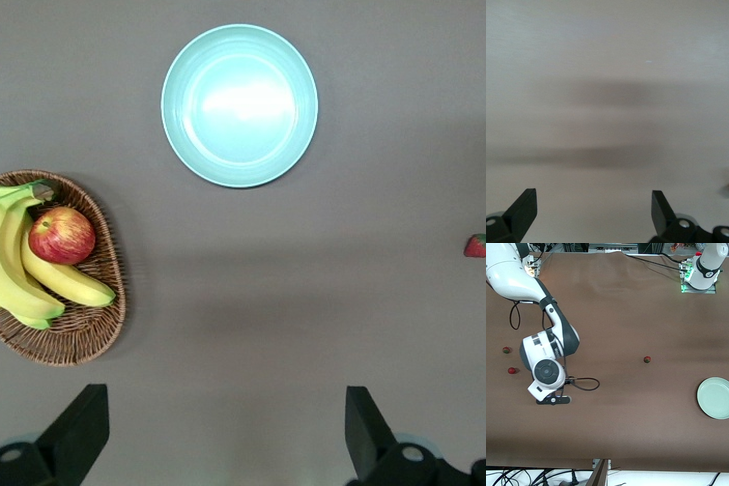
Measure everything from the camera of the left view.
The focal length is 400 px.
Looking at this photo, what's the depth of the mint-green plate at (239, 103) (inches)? About 20.4 inches.
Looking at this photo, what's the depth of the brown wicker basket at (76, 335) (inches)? About 22.8 inches.
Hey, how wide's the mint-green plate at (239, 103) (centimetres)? About 20.0 centimetres.
